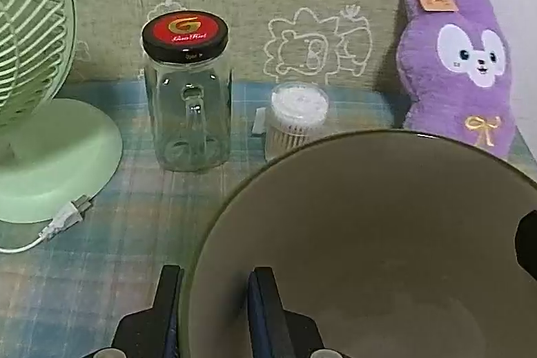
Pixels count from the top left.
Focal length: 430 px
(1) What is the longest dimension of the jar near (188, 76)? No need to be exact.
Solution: 15 cm.
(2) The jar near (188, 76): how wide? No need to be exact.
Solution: 7 cm.
